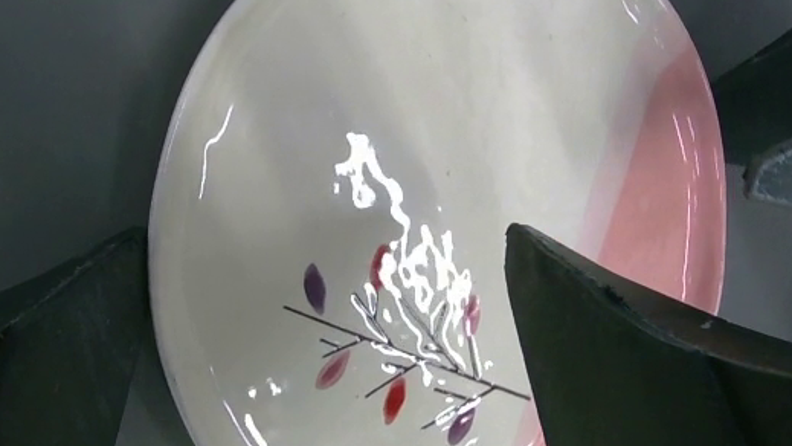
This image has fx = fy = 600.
From the hand's current position, the plate at (455, 64) is to the right.
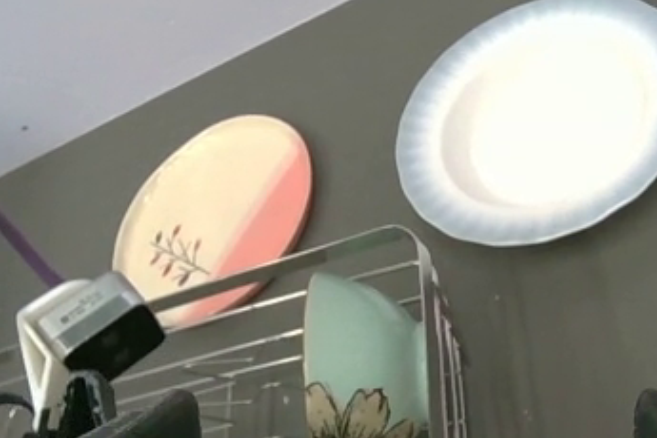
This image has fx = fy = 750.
From the hand's current position, the round white plate at (545, 120) is to the right.
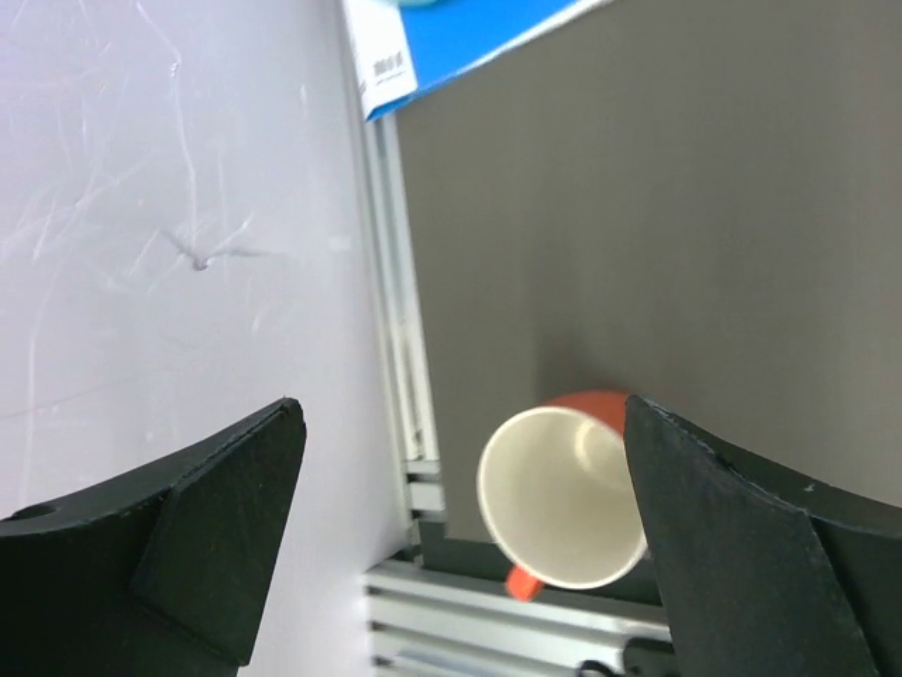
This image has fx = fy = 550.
From the hand's current position, the orange mug at (558, 508) is to the right.
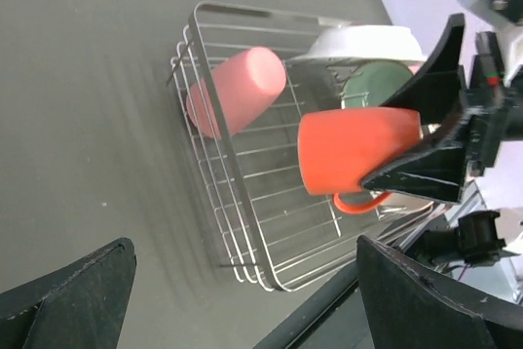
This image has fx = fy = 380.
From the hand's current position, the white dish at (344, 45) is to the right.
